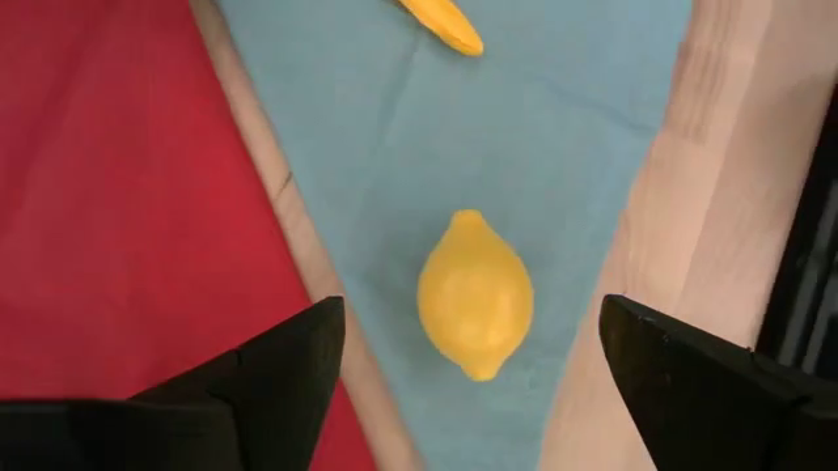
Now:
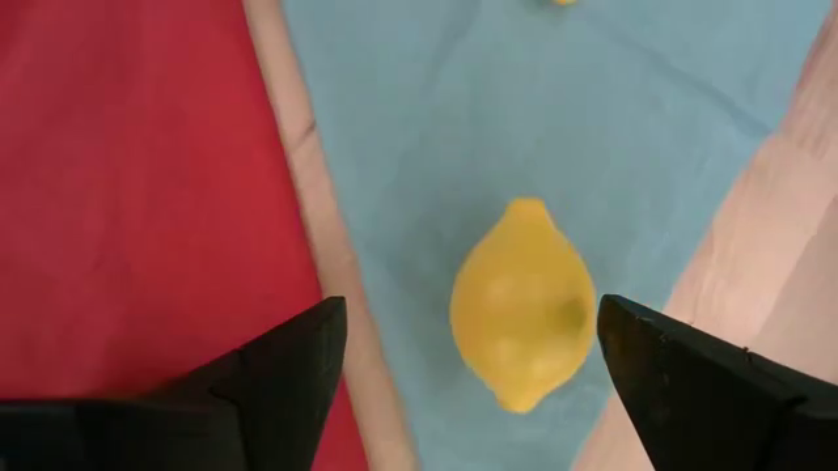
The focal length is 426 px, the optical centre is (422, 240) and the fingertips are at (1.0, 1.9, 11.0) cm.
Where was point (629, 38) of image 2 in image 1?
[533, 75]
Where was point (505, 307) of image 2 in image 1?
[460, 297]
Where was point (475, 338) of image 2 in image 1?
[440, 324]
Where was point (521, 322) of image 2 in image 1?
[473, 307]
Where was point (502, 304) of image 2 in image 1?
[457, 294]
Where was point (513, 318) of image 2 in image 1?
[467, 304]
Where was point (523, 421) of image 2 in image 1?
[493, 392]
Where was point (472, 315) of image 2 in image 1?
[434, 307]
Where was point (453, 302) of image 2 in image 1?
[419, 298]
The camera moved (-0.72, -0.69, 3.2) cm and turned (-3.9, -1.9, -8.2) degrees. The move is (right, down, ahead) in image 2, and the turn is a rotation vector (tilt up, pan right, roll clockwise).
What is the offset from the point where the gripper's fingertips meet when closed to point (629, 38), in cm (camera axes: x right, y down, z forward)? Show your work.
In image 1: (533, 75)
Lens distortion: small
Without the rotation = (533, 75) rotated by (3.9, 1.9, 8.2) degrees = (577, 58)
Parallax in x = 577 - 629 = -52 px
Pixels from centre = 577 - 422 = 155 px
Depth = (focal length * move right - pixels from centre * move ahead) / parallax = (426 * (-0.72) - 155 * 3.2) / (-52) = (-306.72 - 496) / (-52) = -802.72 / (-52) = 15.4 cm
Right of the camera: about 7.6 cm
Down from the camera: about -7.4 cm
Offset = (right, down, depth) - fingertips = (7.6, -7.4, 15.4) - (1.0, 1.9, 11.0) = (6.6, -9.3, 4.4) cm
If I closed now, would that point be between the fingertips? no
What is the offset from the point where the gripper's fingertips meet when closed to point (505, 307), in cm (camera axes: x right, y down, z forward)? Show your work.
In image 1: (460, 297)
Lens distortion: small
Without the rotation = (460, 297) rotated by (3.9, 1.9, 8.2) degrees = (467, 274)
Parallax in x = 467 - 505 = -38 px
Pixels from centre = 467 - 422 = 45 px
Depth = (focal length * move right - pixels from centre * move ahead) / parallax = (426 * (-0.72) - 45 * 3.2) / (-38) = (-306.72 - 144) / (-38) = -450.72 / (-38) = 11.9 cm
Right of the camera = (x - centre x) * depth / focal length = (505 - 422) * 11.9 / 426 = 2.3 cm
Down from the camera = (y - centre y) * depth / focal length = (307 - 240) * 11.9 / 426 = 1.9 cm
Offset = (right, down, depth) - fingertips = (2.3, 1.9, 11.9) - (1.0, 1.9, 11.0) = (1.3, 0.0, 0.9) cm
If I closed now, would that point be between the fingertips? maybe
